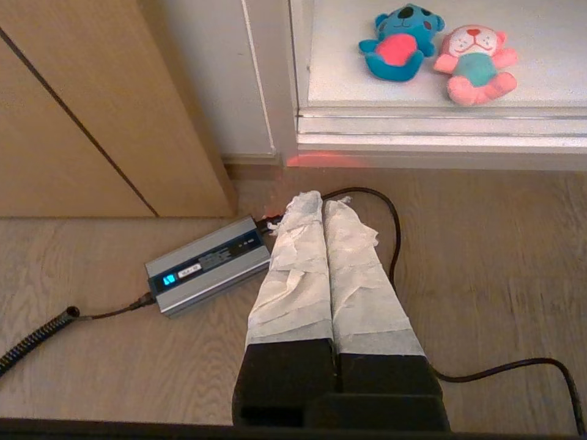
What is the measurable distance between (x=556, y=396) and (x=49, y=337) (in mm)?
883

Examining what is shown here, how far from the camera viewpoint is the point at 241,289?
0.743 meters

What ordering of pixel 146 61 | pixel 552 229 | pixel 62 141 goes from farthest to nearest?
pixel 552 229, pixel 62 141, pixel 146 61

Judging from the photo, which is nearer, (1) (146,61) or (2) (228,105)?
(1) (146,61)

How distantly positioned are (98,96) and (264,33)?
0.237 metres

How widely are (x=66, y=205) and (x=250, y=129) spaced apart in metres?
0.386

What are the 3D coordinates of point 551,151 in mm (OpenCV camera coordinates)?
(488, -130, 770)

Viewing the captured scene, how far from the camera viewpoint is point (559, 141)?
760 mm

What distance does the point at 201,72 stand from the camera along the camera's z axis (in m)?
0.605

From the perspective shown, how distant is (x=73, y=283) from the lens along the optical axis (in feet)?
2.539

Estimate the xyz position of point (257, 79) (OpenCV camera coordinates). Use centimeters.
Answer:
(-5.8, -22.0, 62.5)

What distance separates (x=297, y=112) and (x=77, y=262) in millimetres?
536

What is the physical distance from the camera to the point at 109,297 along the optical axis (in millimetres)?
756

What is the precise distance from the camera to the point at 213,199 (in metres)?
0.725

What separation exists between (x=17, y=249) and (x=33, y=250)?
39 millimetres

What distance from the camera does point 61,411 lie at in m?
0.668

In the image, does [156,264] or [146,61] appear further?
[156,264]

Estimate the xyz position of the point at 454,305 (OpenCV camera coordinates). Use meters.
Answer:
(0.282, 0.152, 0.710)

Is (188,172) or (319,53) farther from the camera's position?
(319,53)

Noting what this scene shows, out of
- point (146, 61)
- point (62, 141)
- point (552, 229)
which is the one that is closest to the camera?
point (146, 61)

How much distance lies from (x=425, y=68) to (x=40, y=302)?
2.985 feet

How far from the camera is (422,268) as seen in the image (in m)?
0.742

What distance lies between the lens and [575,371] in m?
0.656
